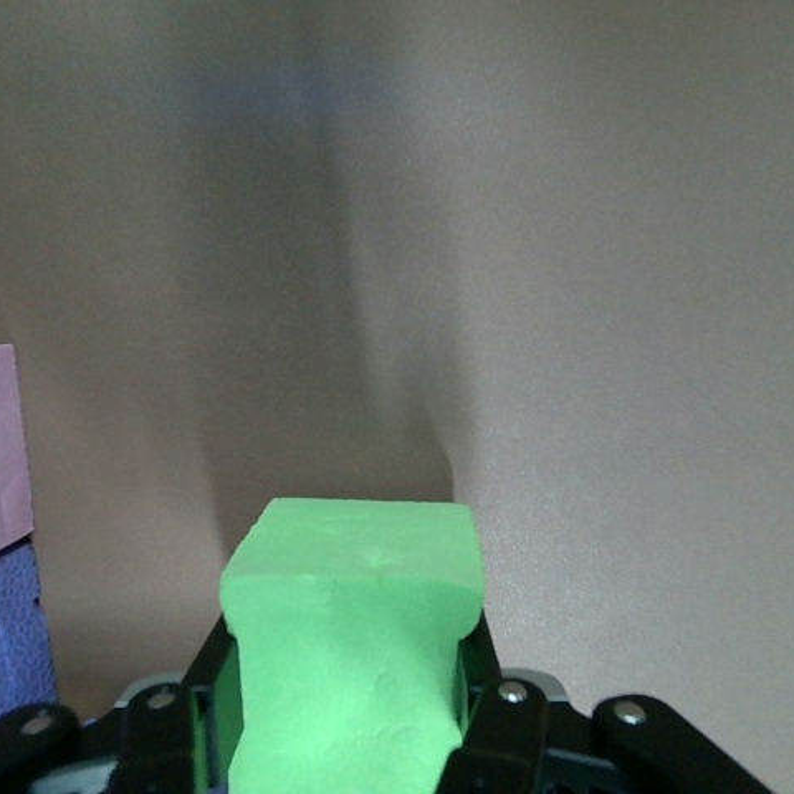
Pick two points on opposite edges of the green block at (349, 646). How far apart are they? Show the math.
Physical span: about 4.7 cm
Opposite edges: (239, 646), (457, 646)
Span in pixels = 457 - 239 = 218 px
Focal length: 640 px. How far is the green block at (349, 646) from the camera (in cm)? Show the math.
Distance = focal length * physical span / span in pixels = 640 * 4.7 / 218 = 13.8 cm
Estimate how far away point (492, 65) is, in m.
0.193
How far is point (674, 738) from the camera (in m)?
0.099
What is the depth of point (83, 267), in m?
0.197
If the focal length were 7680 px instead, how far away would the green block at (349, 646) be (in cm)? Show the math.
Distance = focal length * physical span / span in pixels = 7680 * 4.7 / 218 = 165.6 cm
